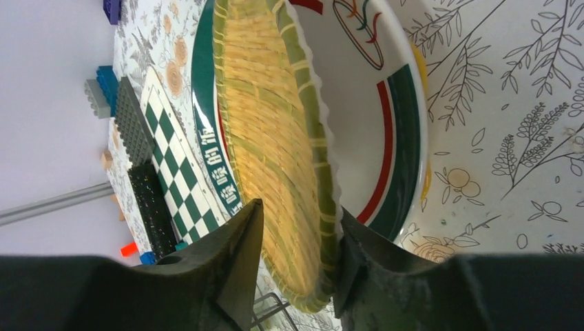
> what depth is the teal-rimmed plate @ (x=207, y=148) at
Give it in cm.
It's about 26 cm away.
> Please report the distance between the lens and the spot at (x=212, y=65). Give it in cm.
Close to 22 cm.
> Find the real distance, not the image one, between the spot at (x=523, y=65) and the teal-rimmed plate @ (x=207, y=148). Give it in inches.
Approximately 9 in.
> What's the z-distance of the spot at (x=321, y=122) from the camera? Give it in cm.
Estimated at 9 cm.
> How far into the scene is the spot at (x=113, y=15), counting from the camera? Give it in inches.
Maybe 16 in.
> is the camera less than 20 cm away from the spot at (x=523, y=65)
yes
